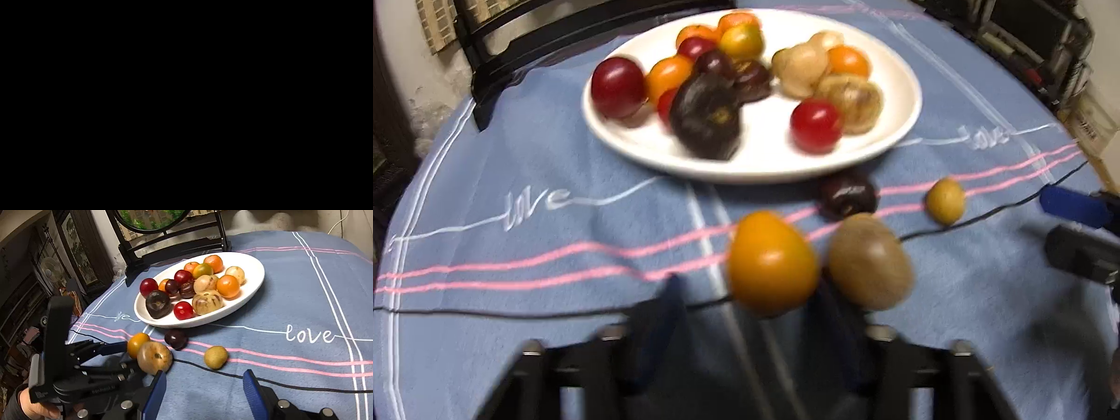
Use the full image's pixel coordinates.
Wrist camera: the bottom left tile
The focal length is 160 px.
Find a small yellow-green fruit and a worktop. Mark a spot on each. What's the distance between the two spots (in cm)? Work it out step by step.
Small yellow-green fruit: pixel (215, 357), depth ≈ 17.7 cm
Worktop: pixel (298, 293), depth ≈ 22.5 cm
Difference in the image plane ≈ 16.9 cm
Depth difference = 22.5 - 17.7 = 4.8 cm
Total distance = sqrt(difference in the image plane^2 + depth difference^2) = sqrt(16.9^2 + 4.8^2) = 17.6 cm
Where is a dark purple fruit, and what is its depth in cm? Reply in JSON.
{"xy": [176, 339], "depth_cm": 21.3}
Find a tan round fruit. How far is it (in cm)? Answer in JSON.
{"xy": [154, 358], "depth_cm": 19.2}
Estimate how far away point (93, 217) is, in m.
0.97
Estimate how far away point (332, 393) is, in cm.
11.4
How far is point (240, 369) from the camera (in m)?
0.17
